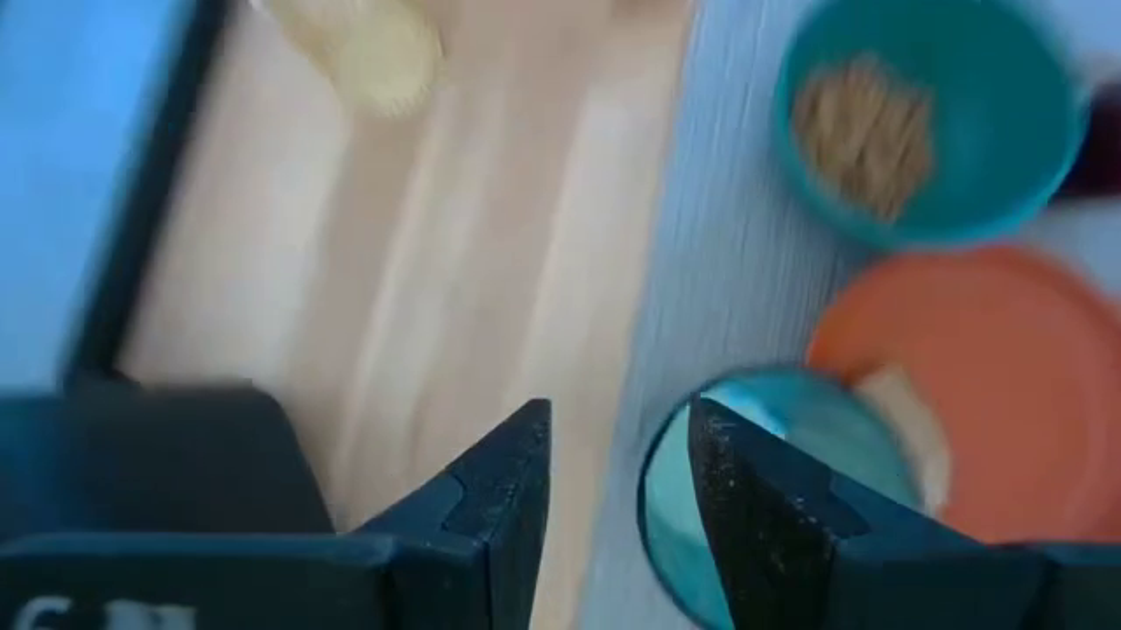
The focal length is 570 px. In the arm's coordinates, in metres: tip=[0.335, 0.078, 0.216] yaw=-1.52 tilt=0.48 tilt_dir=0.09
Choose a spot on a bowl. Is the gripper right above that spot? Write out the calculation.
Bowl: pixel (967, 49)
Going straight down, the gripper lands at: (593, 405)
Error right in the picture ~ 0.208 m
Error up in the picture ~ 0.194 m
Picture right, in the arm's axes = (cos(yaw), sin(yaw)) = (cos(-1.52), sin(-1.52)) = (0.051, -0.999)
Picture up, in the arm's axes = (-sin(yaw), cos(yaw)) = (0.999, 0.051)
Move = error right * picture right + error up * picture up = 0.208 * (0.051, -0.999) + 0.194 * (0.999, 0.051) = (0.204, -0.198) m
Goal = tip + move = (0.335, 0.078) + (0.204, -0.198) = (0.539, -0.120) m
Distance to move = sqrt(0.204**2 + (-0.198)**2) = 0.284 m
Lined up (within 0.02 m)? 0.284 >= 0.02, so no
